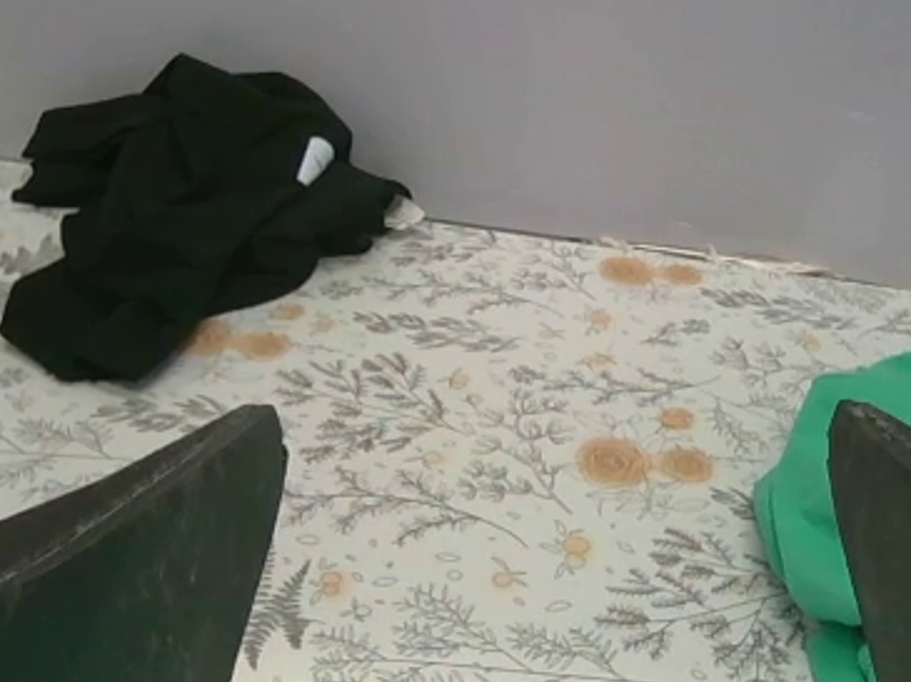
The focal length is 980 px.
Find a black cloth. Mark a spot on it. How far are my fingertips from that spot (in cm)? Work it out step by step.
Where the fingertips would meet: at (553, 427), depth ≈ 14.9 cm
Black cloth: at (178, 203), depth ≈ 61.4 cm
Forward = object depth - fingertip depth = 61.4 - 14.9 = 46.5 cm
Right of the fingertips ≈ -24.0 cm
Down from the fingertips ≈ -8.0 cm
Distance = √(forward² + right² + down²) = √(46.5² + (-24.0)² + (-8.0)²) = 52.9 cm
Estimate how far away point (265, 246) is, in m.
0.62
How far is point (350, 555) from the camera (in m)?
0.46
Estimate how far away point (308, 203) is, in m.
0.64
